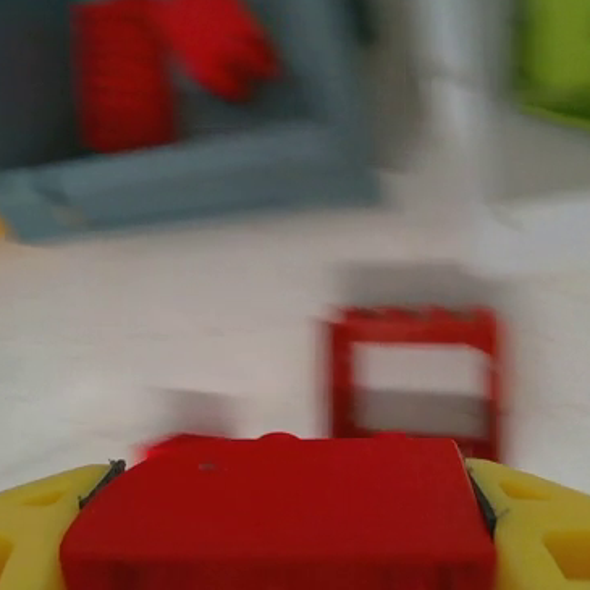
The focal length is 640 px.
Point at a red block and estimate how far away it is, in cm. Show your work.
Location: (278, 540)
Edge pixels: (63, 540), (490, 540)
Size in pixels = 490 - 63 = 427 px
Real size ≈ 4.6 cm
Depth = focal length · real size / size in pixels = 640 · 4.6 / 427 = 6.9 cm
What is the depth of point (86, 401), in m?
0.298
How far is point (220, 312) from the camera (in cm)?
27.8
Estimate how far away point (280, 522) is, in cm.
7.2
